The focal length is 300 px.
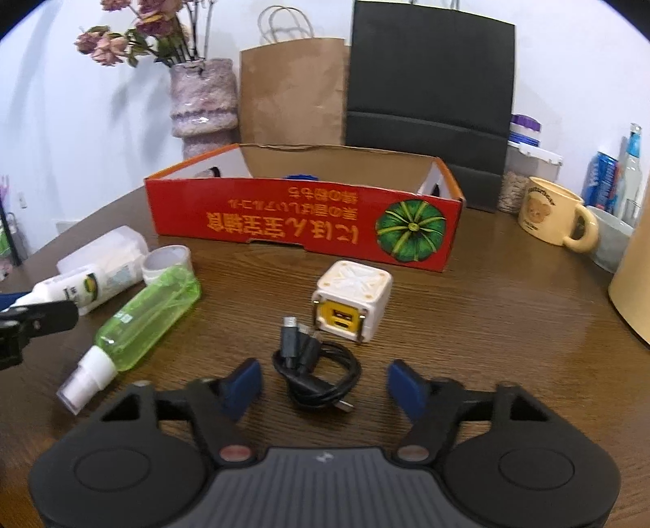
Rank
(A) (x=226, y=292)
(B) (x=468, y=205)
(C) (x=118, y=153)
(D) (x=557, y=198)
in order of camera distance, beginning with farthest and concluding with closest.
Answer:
(C) (x=118, y=153), (B) (x=468, y=205), (D) (x=557, y=198), (A) (x=226, y=292)

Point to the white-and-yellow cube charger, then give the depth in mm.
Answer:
(351,305), 177 mm

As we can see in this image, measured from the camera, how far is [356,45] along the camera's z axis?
0.334 m

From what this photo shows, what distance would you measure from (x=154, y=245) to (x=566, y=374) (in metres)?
0.411

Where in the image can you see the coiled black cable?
(317,369)

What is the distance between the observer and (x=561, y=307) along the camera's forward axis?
0.739 ft

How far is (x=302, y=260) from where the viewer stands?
27.3 centimetres

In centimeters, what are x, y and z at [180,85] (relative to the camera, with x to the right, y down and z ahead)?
(-25.7, -36.7, 39.4)

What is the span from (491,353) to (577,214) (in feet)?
1.030

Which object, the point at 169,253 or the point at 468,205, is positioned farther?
the point at 468,205

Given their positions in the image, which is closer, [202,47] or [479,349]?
[479,349]

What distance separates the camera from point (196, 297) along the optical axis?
208mm

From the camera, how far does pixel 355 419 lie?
0.146 metres

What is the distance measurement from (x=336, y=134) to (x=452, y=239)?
32.0 cm

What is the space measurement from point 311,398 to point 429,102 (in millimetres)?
428

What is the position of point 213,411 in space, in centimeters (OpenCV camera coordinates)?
(-3.0, 3.2, 7.2)

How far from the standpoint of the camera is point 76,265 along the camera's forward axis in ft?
0.636

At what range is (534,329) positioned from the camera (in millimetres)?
202

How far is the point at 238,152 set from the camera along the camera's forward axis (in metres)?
0.452
